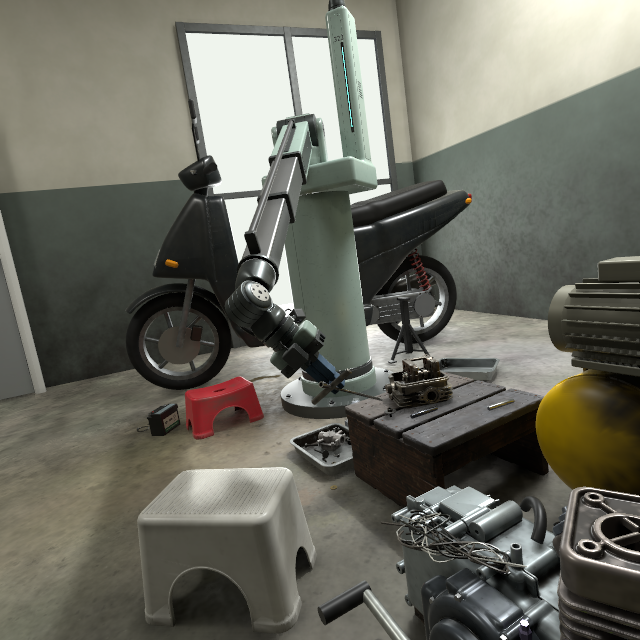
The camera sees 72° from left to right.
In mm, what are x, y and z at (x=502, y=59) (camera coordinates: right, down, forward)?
(1032, -1473, 2468)

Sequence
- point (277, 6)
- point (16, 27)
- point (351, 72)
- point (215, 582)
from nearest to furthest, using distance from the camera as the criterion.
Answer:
1. point (215, 582)
2. point (351, 72)
3. point (16, 27)
4. point (277, 6)

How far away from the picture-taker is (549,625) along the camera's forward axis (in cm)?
44.2

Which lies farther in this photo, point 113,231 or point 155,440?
point 113,231

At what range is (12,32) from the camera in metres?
2.42

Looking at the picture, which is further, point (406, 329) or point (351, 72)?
point (406, 329)

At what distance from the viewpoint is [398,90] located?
10.880ft

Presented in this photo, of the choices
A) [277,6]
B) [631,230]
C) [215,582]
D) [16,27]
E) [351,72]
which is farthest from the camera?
[277,6]

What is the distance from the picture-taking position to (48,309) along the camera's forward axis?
2614mm

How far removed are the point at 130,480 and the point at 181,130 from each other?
227.6cm

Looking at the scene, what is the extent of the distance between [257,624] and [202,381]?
1544 mm

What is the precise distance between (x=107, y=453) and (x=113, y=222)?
1.68 m

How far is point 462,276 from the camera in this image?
3132 mm

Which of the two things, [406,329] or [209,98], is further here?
[209,98]

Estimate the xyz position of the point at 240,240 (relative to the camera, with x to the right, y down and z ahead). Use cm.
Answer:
(-54.4, -54.4, 298.5)

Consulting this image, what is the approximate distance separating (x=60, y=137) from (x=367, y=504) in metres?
2.69

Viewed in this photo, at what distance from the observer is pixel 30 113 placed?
2487mm

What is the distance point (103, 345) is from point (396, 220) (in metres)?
1.96

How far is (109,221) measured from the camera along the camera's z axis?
105.78 inches

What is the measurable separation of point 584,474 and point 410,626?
1.273ft

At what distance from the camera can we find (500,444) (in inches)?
36.81

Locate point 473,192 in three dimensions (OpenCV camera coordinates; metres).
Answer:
(1.011, -0.839, 2.873)

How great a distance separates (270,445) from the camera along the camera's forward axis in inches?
54.69
